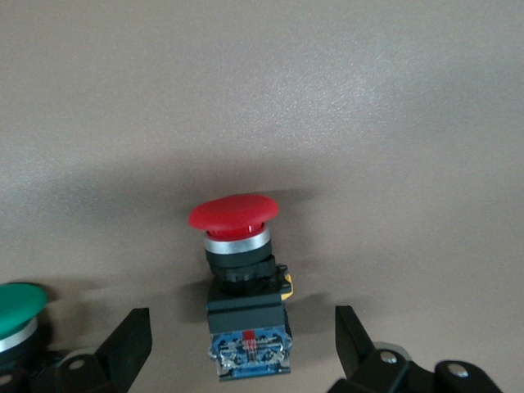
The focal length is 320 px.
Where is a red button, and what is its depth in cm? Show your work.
Position in the image: (235, 217)
Opposite edges: (193, 227), (278, 208)
Span in the image = √((278 − 193)² + (227 − 208)²) = 87 px
Physical span ≈ 3.9 cm
Depth = focal length × physical span ÷ span in the image = 320 × 3.9 ÷ 87 = 14.3 cm
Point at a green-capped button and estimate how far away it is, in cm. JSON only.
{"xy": [22, 300], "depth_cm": 15.1}
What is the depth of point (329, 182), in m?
0.155
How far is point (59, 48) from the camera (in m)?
0.143
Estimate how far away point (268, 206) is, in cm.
14.4
